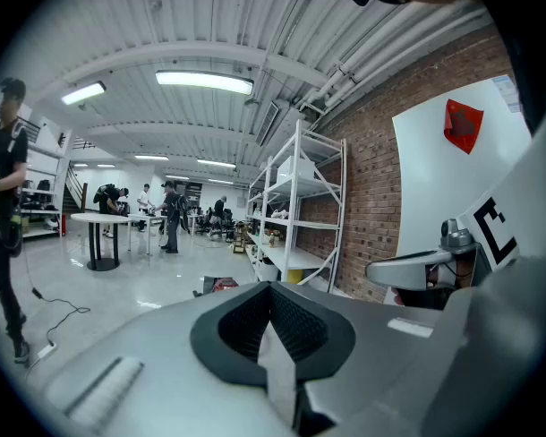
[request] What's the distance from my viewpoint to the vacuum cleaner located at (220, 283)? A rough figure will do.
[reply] 3ft
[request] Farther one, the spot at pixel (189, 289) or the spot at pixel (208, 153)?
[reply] the spot at pixel (208, 153)
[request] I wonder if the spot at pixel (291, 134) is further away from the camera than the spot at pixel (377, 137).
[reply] yes
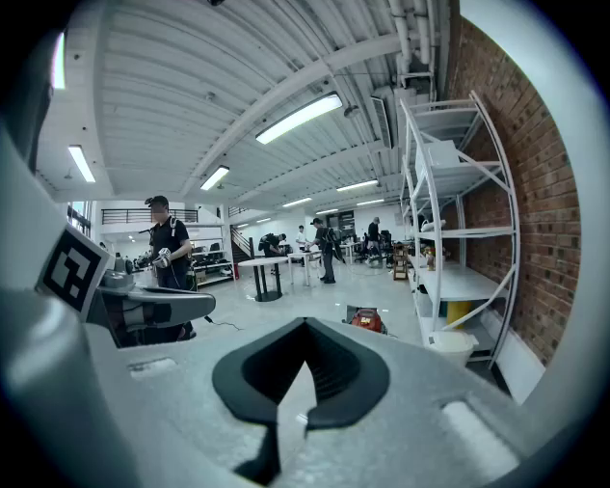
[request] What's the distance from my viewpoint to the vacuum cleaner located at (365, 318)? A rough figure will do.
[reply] 3ft
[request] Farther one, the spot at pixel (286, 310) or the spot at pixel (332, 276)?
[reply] the spot at pixel (332, 276)
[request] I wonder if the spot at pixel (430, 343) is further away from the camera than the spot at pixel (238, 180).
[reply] no
